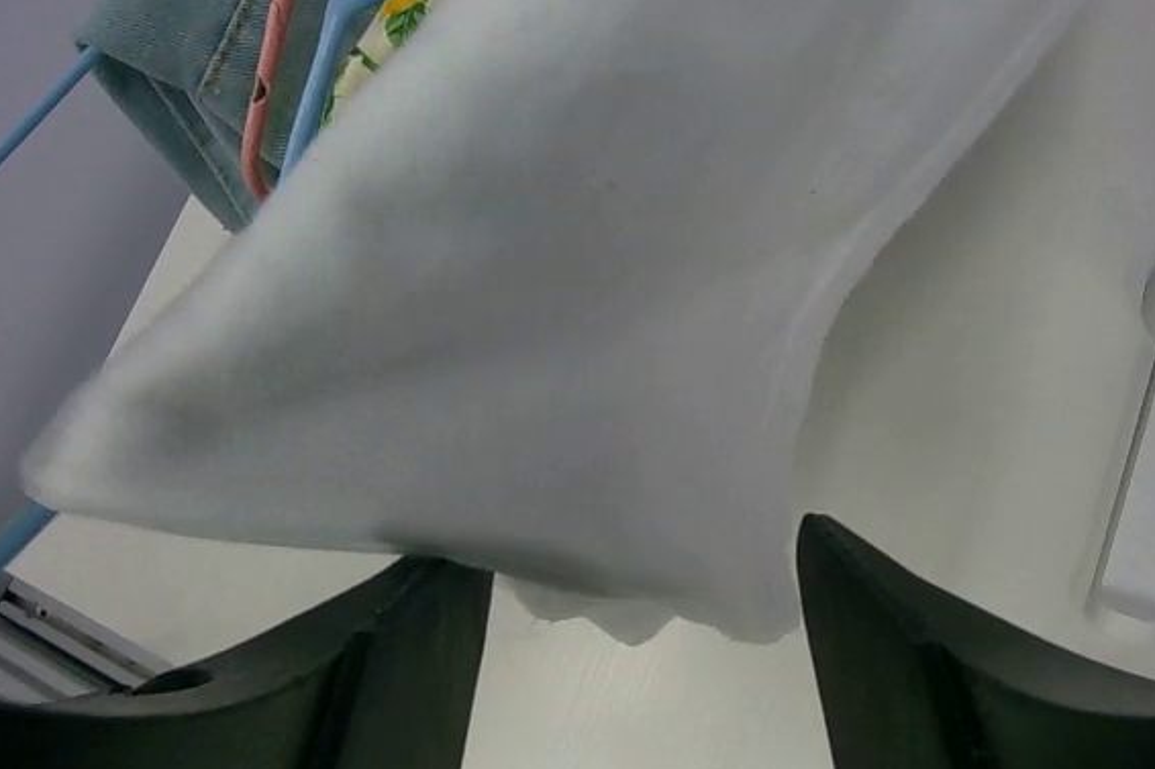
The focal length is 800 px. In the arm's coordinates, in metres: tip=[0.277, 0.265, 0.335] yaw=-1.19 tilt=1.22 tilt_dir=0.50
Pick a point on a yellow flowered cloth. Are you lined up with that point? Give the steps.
Yellow flowered cloth: pixel (411, 3)
Where the gripper would land if it went straight down: (643, 535)
Offset right in the picture ≈ -0.069 m
Offset up in the picture ≈ 0.156 m
Picture right, in the arm's axes = (cos(yaw), sin(yaw)) = (cos(-1.19), sin(-1.19)) = (0.372, -0.928)
Picture up, in the arm's axes = (-sin(yaw), cos(yaw)) = (0.928, 0.372)
Move = offset right * picture right + offset up * picture up = -0.069 * (0.372, -0.928) + 0.156 * (0.928, 0.372) = (0.119, 0.122) m
Goal = tip + move = (0.277, 0.265) + (0.119, 0.122) = (0.396, 0.387) m
Length of the move = sqrt(0.119^2 + 0.122^2) = 0.170 m
Lined up (within 0.02 m)? 0.170 >= 0.02, so no
